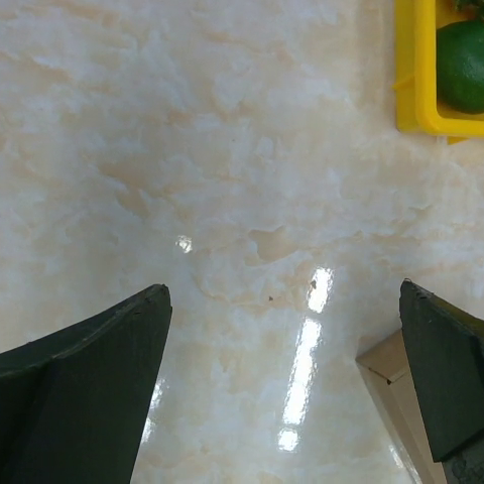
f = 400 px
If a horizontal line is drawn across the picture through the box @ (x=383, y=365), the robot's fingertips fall above it.
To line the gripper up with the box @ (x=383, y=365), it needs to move 8.2 centimeters right.
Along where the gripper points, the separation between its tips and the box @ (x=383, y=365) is 4.9 centimeters.
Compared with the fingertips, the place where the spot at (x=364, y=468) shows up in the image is lower.
